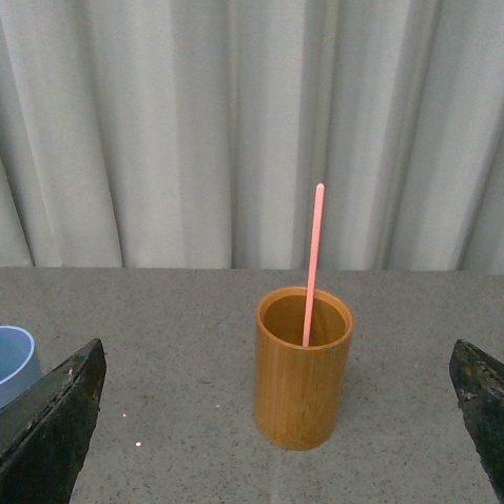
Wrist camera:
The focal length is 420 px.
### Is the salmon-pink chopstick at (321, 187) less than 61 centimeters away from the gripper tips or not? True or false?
True

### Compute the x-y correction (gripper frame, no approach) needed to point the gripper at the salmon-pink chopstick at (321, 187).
6.7 centimeters right, 6.5 centimeters down

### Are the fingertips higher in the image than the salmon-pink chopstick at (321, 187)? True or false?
False

